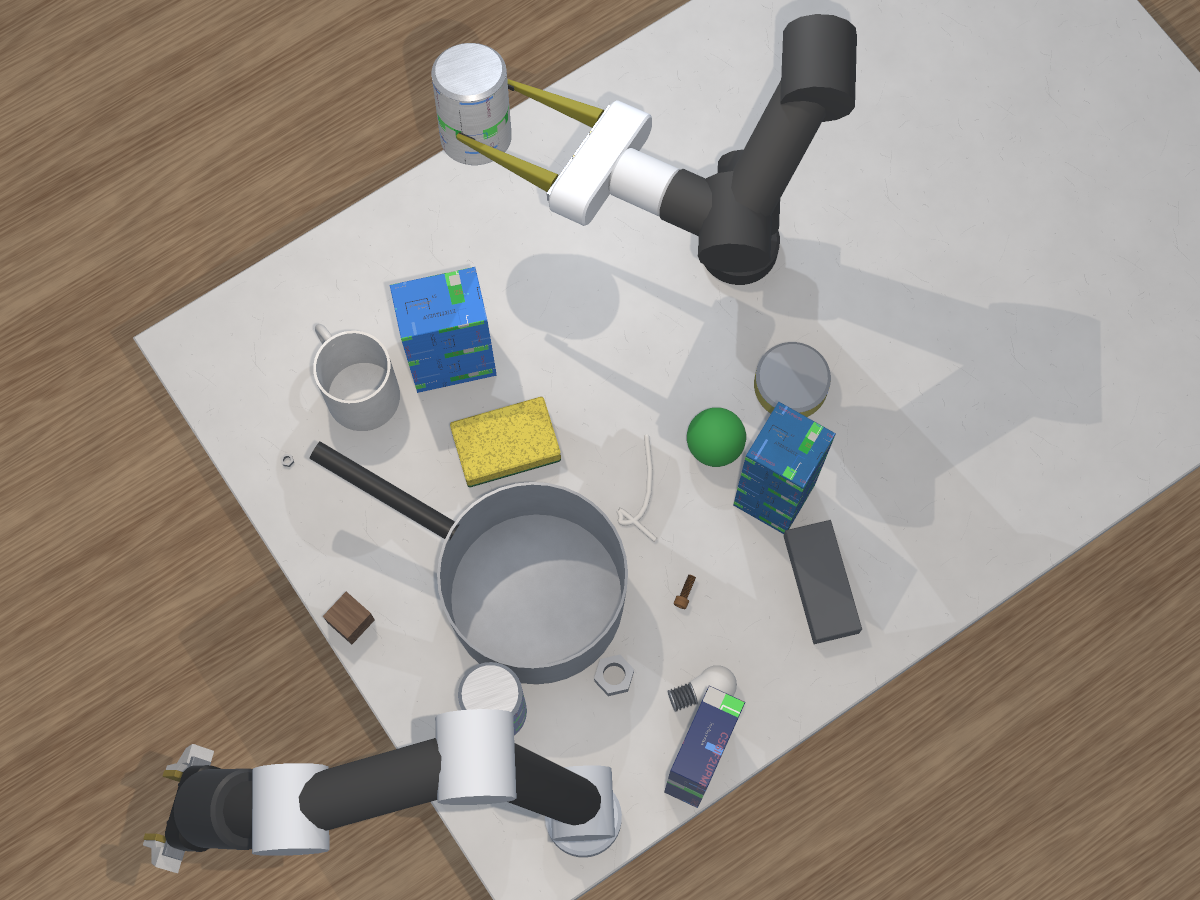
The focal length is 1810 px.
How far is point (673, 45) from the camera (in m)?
2.21
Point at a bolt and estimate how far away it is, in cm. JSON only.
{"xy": [685, 593], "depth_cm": 199.5}
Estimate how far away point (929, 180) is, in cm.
215.4
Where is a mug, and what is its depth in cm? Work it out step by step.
Pixel: (356, 378)
Edges: (340, 333), (372, 429)
Apparent size = sqrt((372 - 340)**2 + (429 - 333)**2) = 101 px
Actual size ~ 11.5 cm
Distance from the camera = focal length * actual size / apparent size = 1810 * 11.5 / 101 = 206.1 cm
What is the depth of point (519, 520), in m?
2.03
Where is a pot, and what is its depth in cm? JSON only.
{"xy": [519, 572], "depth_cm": 201.0}
